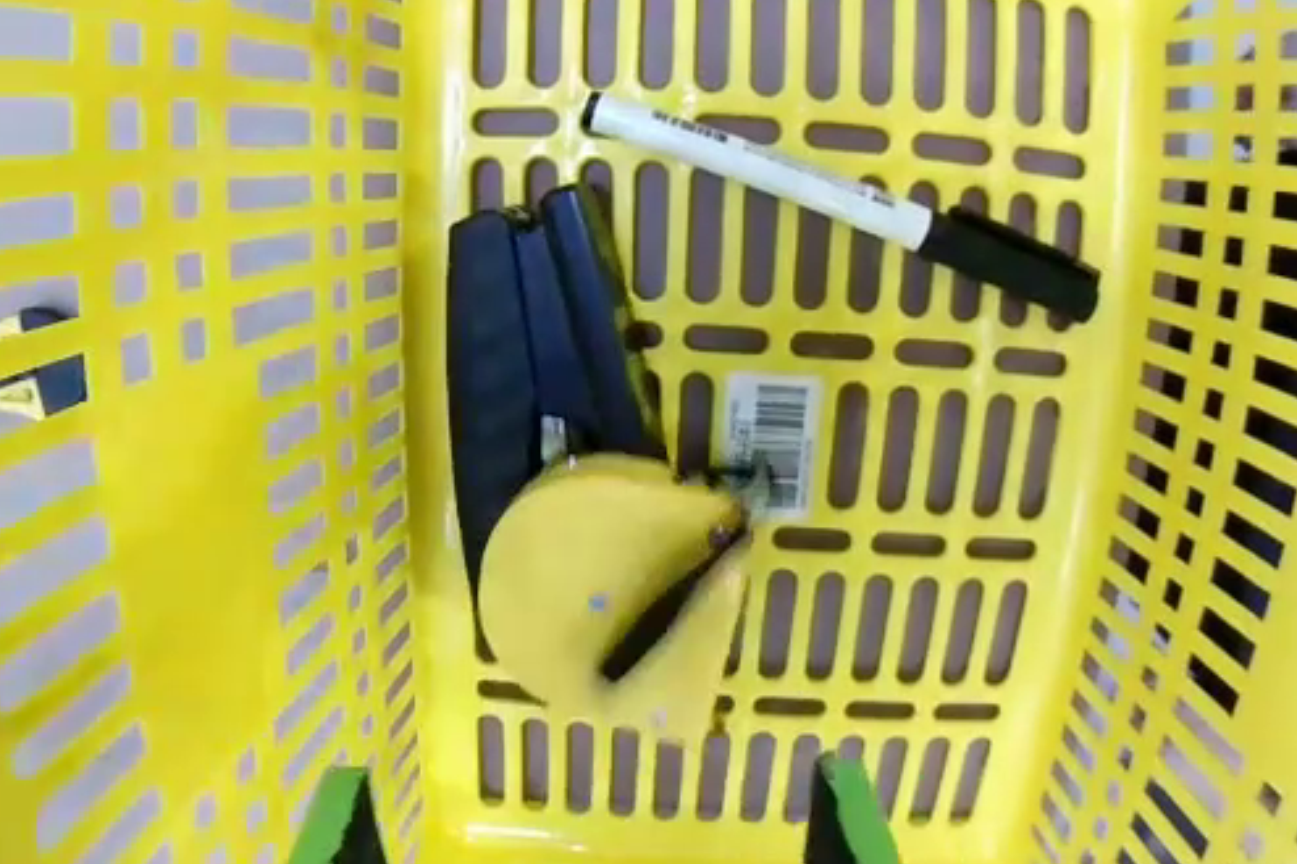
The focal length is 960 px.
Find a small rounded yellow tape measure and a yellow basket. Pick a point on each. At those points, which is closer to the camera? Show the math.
Small rounded yellow tape measure: at (602, 531), depth ≈ 20.6 cm
Yellow basket: at (190, 103), depth ≈ 13.5 cm
Depths: 13.5 < 20.6
Closer to the camera: yellow basket
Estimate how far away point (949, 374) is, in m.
0.237
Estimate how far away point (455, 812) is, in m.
0.295
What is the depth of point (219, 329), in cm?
15.4
